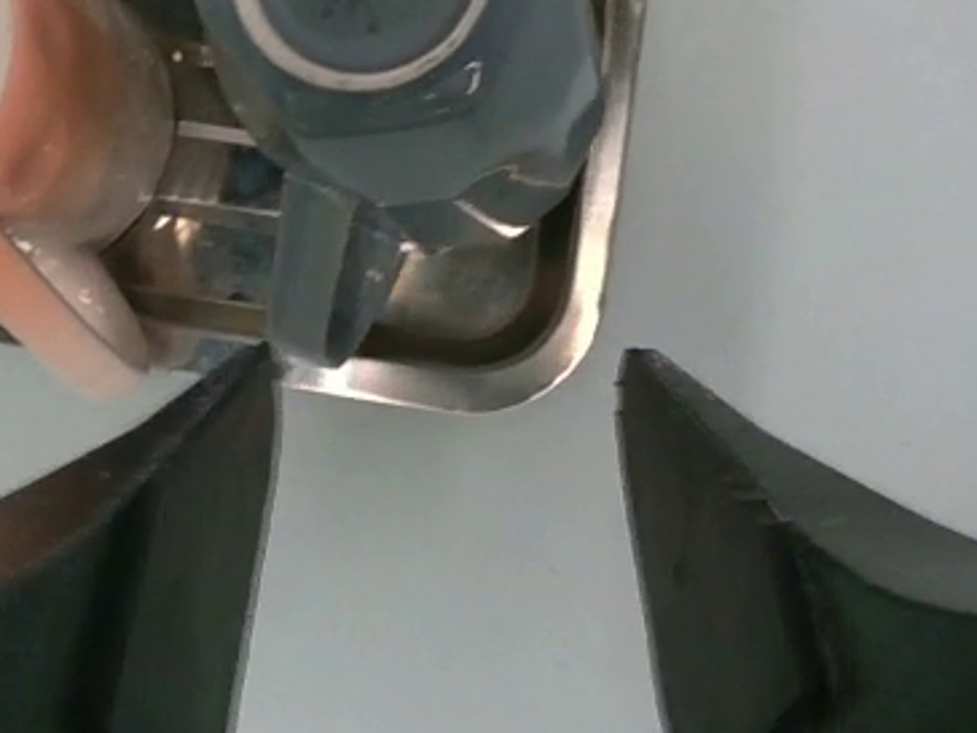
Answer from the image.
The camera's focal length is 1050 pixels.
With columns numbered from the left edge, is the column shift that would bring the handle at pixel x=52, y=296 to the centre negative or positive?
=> Positive.
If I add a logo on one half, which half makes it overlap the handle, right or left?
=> Left.
